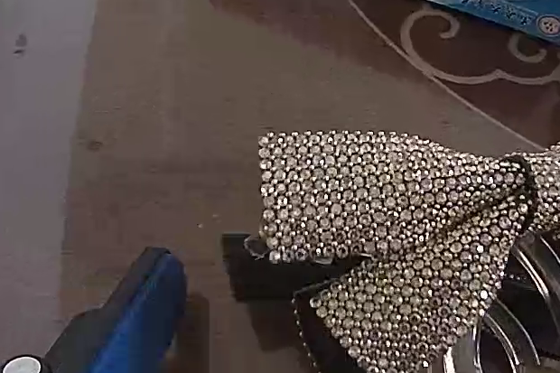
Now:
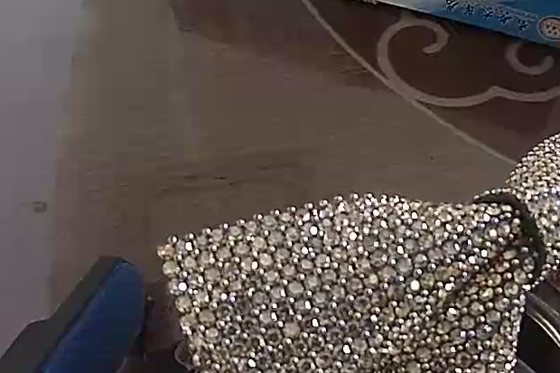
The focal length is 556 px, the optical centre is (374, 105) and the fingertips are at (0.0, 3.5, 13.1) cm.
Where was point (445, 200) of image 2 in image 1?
[466, 150]
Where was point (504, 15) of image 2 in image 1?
[509, 11]
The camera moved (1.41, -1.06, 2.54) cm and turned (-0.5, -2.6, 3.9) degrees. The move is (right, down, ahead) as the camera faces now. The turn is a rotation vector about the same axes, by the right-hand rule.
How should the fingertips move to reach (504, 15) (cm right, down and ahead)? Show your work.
Same point in image 1: (509, 11)
Lens distortion: small
With the camera's turn undone = (509, 11) rotated by (0.5, 2.6, -3.9) degrees = (529, -5)
Disparity in x = 529 - 504 = 25 px
Pixels from centre = 529 - 374 = 155 px
Depth = (focal length * move right - pixels from centre * move ahead) / disparity = (556 * 1.41 - 155 * 2.54) / 25 = (783.96 - 393.7) / 25 = 390.26 / 25 = 15.6 cm
Right of the camera = (x - centre x) * depth / focal length = (504 - 374) * 15.6 / 556 = 3.6 cm
Down from the camera = (y - centre y) * depth / focal length = (15 - 105) * 15.6 / 556 = -2.5 cm
From the fingertips = (right, down, depth) - fingertips = (3.6, -2.5, 15.6) - (0.0, 3.5, 13.1) = (3.6, -6.0, 2.5) cm
Would closing now pinch that exact spot? no
